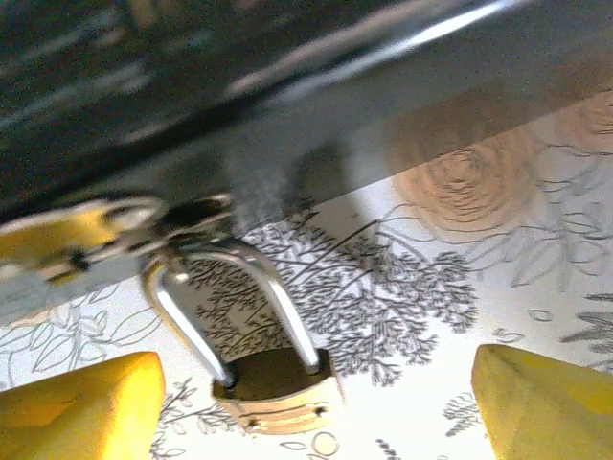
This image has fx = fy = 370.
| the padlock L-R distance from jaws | left 0.9 cm |
